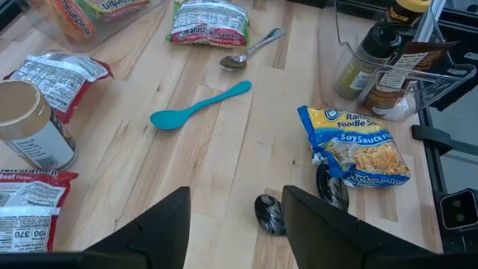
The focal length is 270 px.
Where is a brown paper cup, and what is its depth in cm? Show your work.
Pixel: (24, 124)
Edges: (10, 147), (47, 102)
Size in pixels = √((47 − 10)² + (147 − 102)²) = 58 px
Actual size ≈ 5.8 cm
Distance from the camera = focal length × actual size / size in pixels = 270 × 5.8 / 58 = 27.0 cm
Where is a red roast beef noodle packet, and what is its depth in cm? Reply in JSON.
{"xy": [0, 206], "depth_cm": 27.1}
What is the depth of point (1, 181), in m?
0.29
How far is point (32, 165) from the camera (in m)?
0.31
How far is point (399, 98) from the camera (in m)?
0.40
